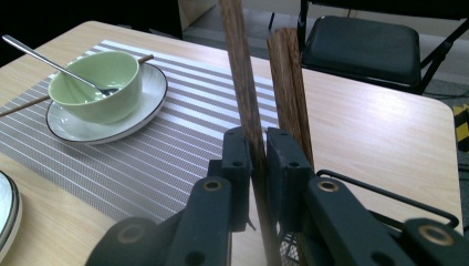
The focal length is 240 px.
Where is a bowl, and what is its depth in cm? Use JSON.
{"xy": [110, 69], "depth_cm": 38.1}
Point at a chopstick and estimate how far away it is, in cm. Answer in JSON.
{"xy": [148, 57], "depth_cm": 41.8}
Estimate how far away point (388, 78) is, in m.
0.760
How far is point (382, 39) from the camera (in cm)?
87.2
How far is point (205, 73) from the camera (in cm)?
43.7
